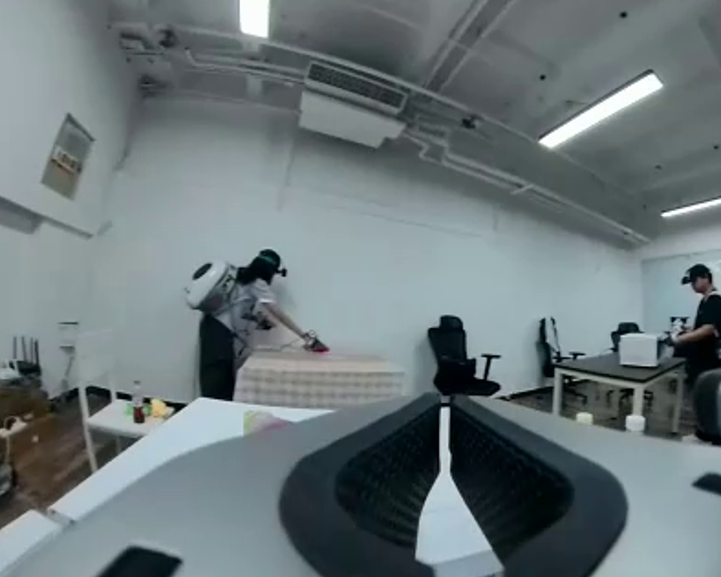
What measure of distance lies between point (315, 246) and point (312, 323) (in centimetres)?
74.8

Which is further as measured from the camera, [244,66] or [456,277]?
[456,277]

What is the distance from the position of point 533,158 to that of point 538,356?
288.7 cm

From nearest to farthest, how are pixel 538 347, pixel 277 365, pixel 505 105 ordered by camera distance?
pixel 277 365 < pixel 505 105 < pixel 538 347

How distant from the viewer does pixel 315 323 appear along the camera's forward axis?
278.9 centimetres

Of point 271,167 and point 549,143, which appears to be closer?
point 549,143

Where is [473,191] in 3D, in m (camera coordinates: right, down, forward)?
(1.397, -1.260, 3.197)

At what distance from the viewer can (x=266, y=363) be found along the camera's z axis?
1.686m

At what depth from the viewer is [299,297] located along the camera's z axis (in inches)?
108.97

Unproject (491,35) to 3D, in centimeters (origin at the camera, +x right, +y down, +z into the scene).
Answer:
(98.3, -224.5, 167.3)

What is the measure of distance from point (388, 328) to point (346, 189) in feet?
5.034

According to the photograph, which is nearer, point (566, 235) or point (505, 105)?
point (505, 105)

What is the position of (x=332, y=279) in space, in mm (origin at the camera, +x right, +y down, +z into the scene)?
(-283, -90, 2835)

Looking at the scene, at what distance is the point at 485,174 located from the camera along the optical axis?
2.751m

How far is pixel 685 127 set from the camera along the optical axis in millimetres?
1535

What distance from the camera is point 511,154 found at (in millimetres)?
3041

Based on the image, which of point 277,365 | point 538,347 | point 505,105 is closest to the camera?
point 277,365

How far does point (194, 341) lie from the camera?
2.487 meters

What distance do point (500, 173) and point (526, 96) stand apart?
0.965 m

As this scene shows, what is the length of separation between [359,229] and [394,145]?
1119 mm

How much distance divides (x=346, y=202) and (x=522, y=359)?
2986mm

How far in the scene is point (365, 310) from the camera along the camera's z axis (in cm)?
288.8

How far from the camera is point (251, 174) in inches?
105.09
